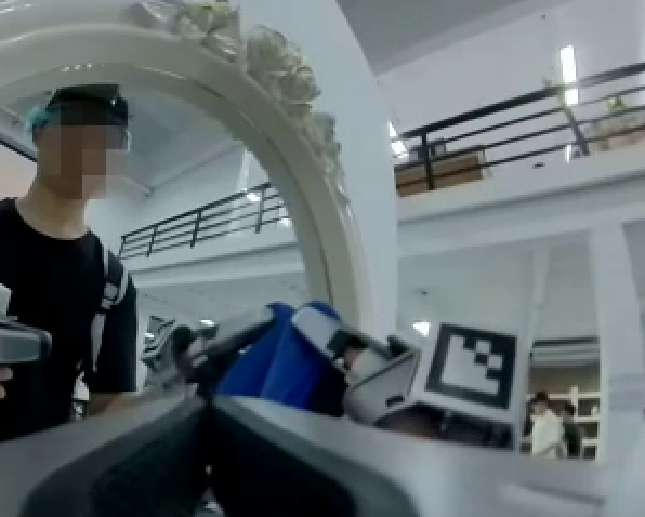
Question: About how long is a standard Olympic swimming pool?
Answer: 50 metres

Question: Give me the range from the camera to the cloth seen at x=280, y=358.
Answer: 287 mm.

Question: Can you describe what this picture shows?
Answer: A gripper is in front of a mirror with a pale, flower-decorated frame, which reflects a person in a black shirt and something blue, inside a bright white building with a railed upper level.

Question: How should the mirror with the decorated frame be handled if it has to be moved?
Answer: Hold it firmly by its sturdy outer edges and keep pressure off the glass and the raised flower decorations.

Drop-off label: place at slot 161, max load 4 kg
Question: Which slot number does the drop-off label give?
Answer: The label gives slot 161.

